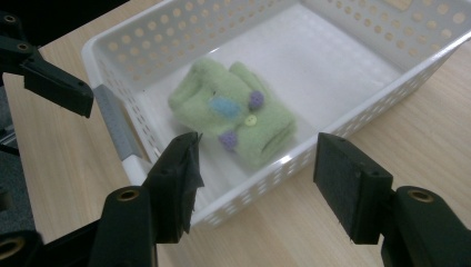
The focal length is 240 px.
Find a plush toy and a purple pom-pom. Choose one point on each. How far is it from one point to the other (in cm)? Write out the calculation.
Plush toy: at (222, 102), depth ≈ 21.0 cm
Purple pom-pom: at (257, 98), depth ≈ 21.6 cm
Gap across the image ≈ 3.1 cm
Depth gap = 21.6 − 21.0 = 0.6 cm
Total distance = √(gap across the image² + depth gap²) = √(3.1² + 0.6²) = 3.2 cm
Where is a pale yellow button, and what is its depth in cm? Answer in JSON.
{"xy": [250, 119], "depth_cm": 21.9}
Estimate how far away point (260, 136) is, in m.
0.211
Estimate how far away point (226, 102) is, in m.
0.209
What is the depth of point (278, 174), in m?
0.181
